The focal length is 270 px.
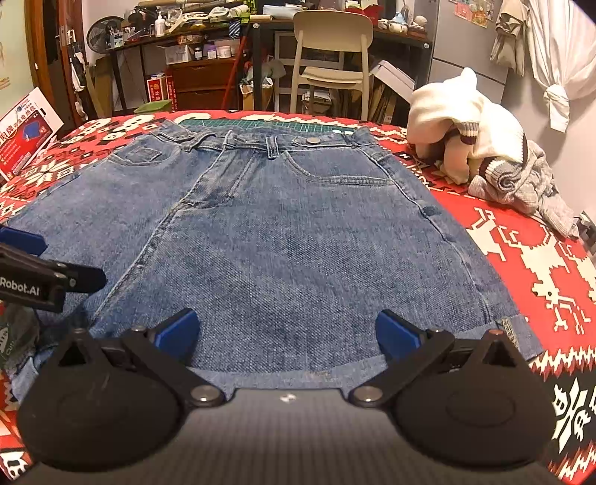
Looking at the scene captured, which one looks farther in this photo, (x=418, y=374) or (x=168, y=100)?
(x=168, y=100)

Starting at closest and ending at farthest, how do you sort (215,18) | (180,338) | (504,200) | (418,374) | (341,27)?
(418,374) → (180,338) → (504,200) → (341,27) → (215,18)

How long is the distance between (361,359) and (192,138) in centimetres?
32.8

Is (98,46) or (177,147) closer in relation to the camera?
(177,147)

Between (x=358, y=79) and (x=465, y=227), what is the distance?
45.01 inches

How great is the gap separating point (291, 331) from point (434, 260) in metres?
0.12

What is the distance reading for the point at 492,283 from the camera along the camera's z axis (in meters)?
0.17

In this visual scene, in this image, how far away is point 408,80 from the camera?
1.25 m

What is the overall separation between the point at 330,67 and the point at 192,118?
152.3cm

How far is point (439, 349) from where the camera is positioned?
0.238 feet

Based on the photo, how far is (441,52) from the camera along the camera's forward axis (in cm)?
103.4

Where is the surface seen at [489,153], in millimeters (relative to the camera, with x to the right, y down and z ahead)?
(241, -107, 248)

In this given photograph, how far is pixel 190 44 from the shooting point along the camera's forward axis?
1.39m

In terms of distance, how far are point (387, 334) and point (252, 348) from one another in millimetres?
69

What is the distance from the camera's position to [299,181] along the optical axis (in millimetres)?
259

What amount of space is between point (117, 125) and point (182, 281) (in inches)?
18.81

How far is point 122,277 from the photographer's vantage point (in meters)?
0.17

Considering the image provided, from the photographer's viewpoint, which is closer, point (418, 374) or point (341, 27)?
point (418, 374)

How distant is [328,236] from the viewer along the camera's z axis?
0.20m

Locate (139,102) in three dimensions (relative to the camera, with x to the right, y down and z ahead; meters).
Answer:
(-1.328, -1.283, 2.021)

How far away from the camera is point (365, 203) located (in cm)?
23.4

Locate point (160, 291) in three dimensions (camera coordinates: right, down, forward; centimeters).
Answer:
(-7.9, 3.0, 16.1)

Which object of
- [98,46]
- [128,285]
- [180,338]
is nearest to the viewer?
[180,338]
